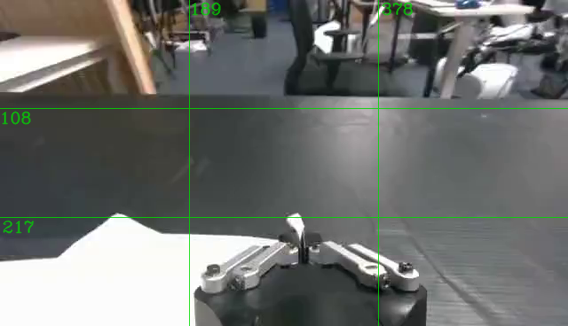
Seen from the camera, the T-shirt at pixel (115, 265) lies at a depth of twenty-one centimetres.
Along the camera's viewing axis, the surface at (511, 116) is thirty-nine centimetres out.
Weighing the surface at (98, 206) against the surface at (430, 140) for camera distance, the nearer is the surface at (98, 206).
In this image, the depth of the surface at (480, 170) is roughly twenty-nine centimetres.
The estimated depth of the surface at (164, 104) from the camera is forty-eight centimetres.
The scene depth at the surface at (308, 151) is thirty-four centimetres.
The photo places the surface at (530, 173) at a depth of twenty-eight centimetres.
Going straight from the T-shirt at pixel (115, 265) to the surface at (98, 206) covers eight centimetres.
